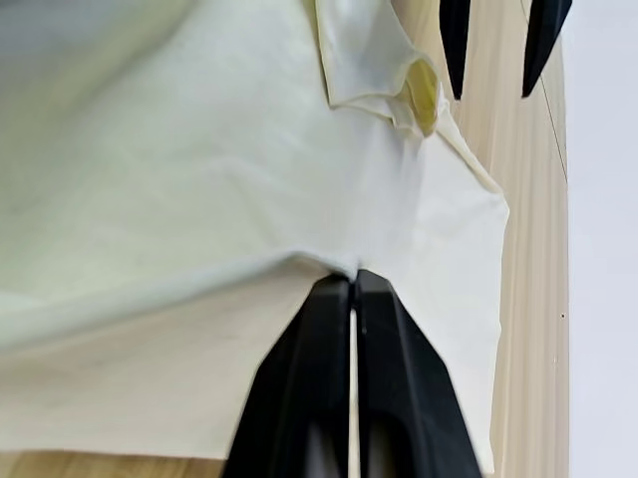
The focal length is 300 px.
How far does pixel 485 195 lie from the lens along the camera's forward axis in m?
0.324

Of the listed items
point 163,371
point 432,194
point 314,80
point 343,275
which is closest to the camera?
point 343,275

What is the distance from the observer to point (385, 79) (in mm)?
211

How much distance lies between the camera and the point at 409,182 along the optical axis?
0.242m

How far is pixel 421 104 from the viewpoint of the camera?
24.4cm

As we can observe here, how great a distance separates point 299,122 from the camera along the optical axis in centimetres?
17.2

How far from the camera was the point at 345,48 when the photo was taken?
19.2 cm

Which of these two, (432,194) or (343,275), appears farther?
(432,194)

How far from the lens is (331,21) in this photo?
185 mm

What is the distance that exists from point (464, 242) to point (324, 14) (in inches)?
8.63

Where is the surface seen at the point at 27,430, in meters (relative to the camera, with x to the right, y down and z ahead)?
(-0.107, 0.063, 0.106)

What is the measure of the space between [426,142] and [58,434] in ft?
0.963

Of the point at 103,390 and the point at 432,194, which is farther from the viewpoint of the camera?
the point at 432,194

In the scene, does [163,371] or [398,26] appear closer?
[163,371]

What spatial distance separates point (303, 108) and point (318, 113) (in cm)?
1.1

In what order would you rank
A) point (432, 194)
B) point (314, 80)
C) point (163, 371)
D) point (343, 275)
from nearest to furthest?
point (343, 275) < point (163, 371) < point (314, 80) < point (432, 194)

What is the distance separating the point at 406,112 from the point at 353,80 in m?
0.062

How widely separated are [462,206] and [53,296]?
0.301m

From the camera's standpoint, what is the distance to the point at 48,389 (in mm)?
109

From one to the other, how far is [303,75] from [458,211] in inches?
7.46

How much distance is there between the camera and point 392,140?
0.227m

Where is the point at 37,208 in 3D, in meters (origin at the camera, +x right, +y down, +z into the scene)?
(-0.106, -0.017, 0.110)

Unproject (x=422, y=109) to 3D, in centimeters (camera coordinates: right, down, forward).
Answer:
(7.8, -12.0, 24.7)
